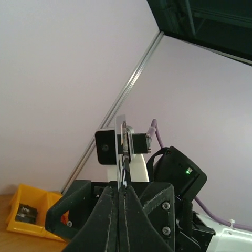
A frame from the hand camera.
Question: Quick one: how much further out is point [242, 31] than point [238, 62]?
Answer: Looks like 1993 mm.

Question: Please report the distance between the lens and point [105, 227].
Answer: About 61 mm.

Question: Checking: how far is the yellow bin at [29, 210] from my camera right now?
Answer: It's about 735 mm away.

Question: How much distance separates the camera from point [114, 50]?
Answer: Its depth is about 838 mm.

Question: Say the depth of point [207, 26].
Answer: That's 3070 mm.

